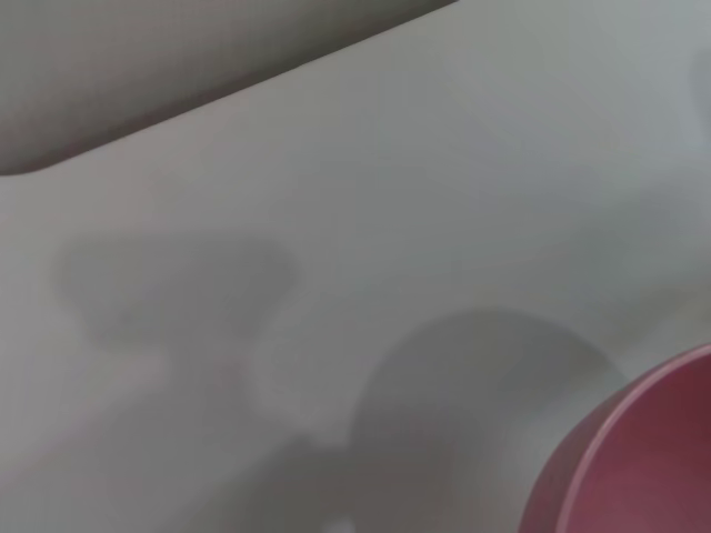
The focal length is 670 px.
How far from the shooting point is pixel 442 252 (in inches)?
13.17

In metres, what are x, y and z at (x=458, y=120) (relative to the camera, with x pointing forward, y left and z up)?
(0.369, -0.060, 0.081)

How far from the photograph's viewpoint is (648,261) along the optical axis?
349 millimetres

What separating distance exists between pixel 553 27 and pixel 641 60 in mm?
55

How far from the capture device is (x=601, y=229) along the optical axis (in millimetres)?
353

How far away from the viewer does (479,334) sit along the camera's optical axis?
0.319 meters

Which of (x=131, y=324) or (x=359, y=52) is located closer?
(x=131, y=324)

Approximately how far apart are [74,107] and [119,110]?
0.025 metres

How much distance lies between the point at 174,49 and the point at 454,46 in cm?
15.6

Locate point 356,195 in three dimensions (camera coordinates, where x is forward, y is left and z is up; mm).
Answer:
(341, -4, 37)

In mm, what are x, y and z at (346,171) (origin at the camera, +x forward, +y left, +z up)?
(347, 1, 50)

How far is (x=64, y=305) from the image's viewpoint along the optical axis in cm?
29.9

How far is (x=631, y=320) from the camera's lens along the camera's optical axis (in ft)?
1.094

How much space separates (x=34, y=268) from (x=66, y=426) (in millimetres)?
74

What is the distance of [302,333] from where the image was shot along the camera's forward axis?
308 millimetres

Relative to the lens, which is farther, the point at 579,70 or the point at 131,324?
the point at 579,70

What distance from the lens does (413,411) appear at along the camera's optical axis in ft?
0.985

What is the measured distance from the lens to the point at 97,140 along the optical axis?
0.369 meters

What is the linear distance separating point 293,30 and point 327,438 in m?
0.228

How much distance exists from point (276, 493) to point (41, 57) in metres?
0.216
